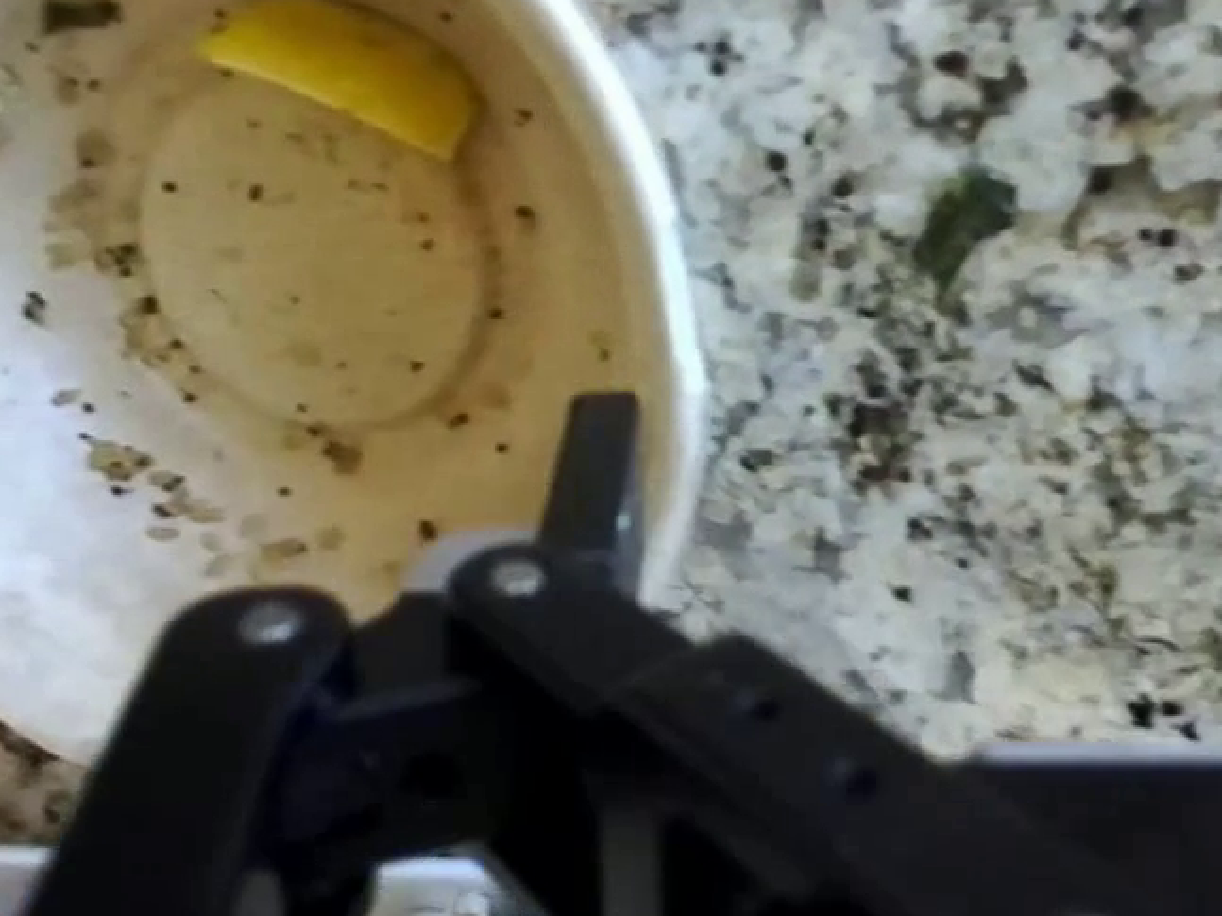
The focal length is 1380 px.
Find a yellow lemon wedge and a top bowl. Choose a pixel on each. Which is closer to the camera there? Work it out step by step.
Yellow lemon wedge: pixel (314, 44), depth ≈ 27.7 cm
Top bowl: pixel (163, 346), depth ≈ 32.2 cm
Depths: 27.7 < 32.2
Closer: yellow lemon wedge
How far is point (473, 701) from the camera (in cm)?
11.2
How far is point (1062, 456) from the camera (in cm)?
29.1
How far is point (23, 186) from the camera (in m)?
0.301
